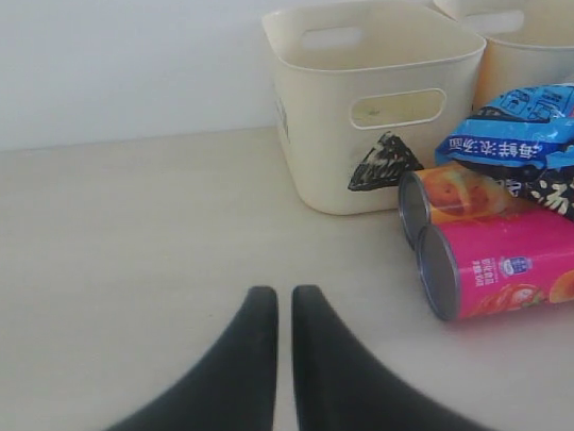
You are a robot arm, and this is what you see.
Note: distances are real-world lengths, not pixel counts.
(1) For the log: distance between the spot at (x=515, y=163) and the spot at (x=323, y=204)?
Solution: 18.6 cm.
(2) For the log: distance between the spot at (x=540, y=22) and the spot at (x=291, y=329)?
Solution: 65.7 cm.
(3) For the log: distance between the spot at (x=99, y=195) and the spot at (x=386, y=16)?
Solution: 38.3 cm.
